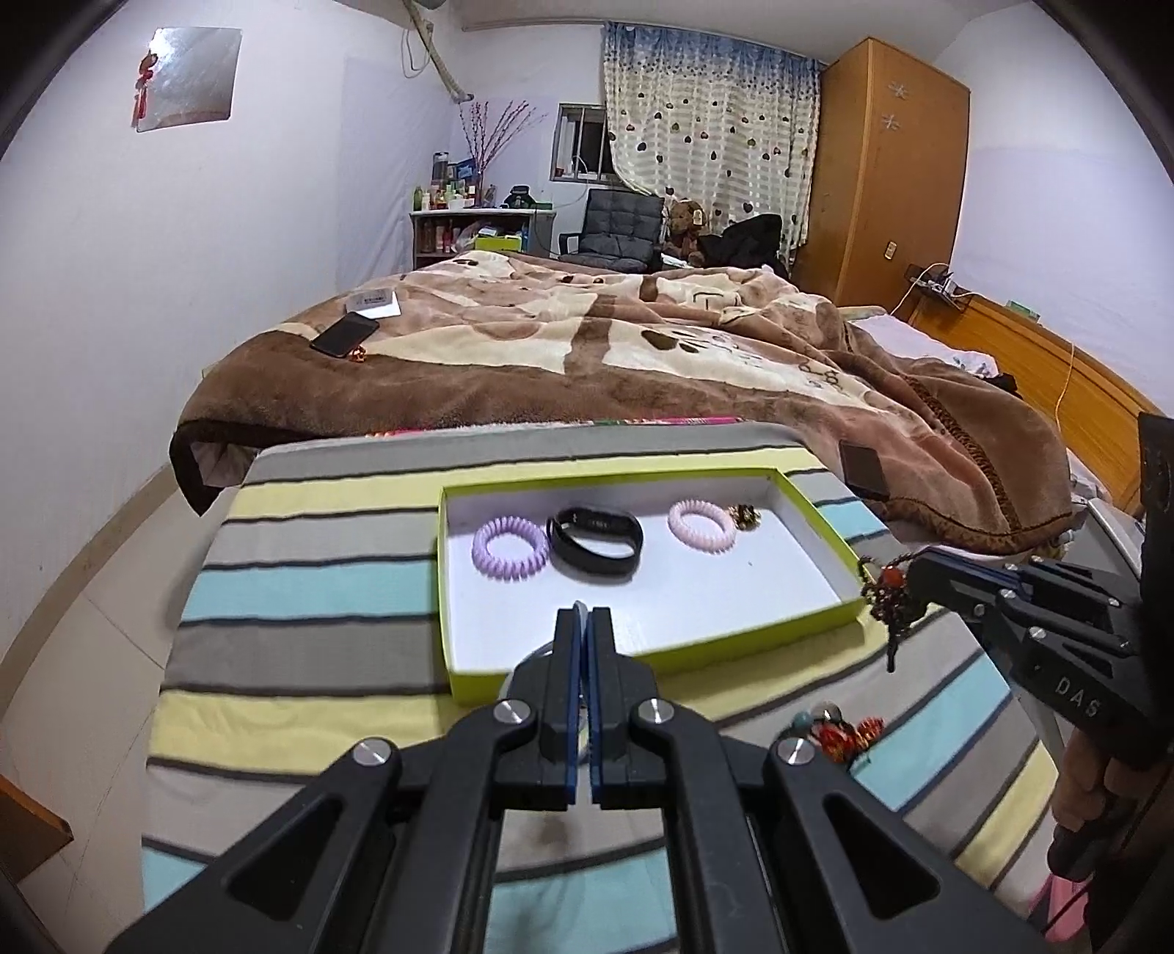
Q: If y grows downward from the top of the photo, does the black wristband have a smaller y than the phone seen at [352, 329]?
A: no
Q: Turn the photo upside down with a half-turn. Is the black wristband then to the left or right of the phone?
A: left
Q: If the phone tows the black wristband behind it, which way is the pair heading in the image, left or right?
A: left
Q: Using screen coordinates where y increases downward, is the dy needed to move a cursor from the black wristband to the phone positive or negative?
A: negative
